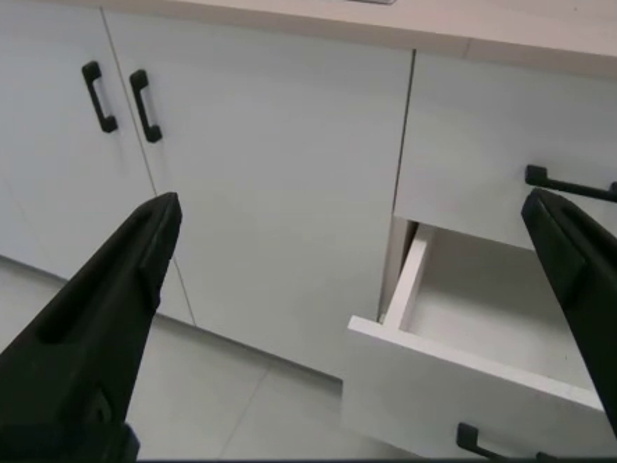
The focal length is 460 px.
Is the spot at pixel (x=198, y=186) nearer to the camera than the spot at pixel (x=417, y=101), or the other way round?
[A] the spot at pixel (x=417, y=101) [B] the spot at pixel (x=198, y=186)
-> A
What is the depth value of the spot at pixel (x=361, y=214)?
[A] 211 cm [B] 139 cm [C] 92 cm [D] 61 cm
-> D
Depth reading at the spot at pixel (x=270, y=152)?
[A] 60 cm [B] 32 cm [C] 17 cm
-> A
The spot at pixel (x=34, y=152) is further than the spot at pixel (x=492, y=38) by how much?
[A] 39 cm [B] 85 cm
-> A
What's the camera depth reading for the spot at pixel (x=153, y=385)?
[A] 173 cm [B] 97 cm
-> B
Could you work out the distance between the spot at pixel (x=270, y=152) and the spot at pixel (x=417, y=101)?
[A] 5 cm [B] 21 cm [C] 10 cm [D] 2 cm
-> B
